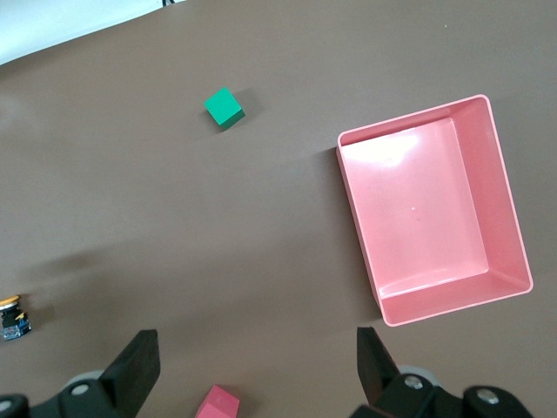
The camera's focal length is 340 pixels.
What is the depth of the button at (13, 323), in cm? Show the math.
True span ≈ 7.7 cm
Opposite edges: (6, 299), (18, 337)
Apparent span = sqrt((18 - 6)^2 + (337 - 299)^2) = 40 px
Distance from the camera = focal length * true span / apparent span = 340 * 7.7 / 40 = 65.5 cm
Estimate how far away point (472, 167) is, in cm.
59.8
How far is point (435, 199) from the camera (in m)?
0.620
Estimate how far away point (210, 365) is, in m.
0.656
